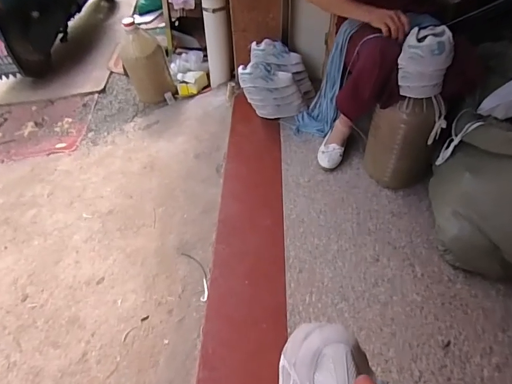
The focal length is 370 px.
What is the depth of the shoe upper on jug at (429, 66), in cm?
106.2
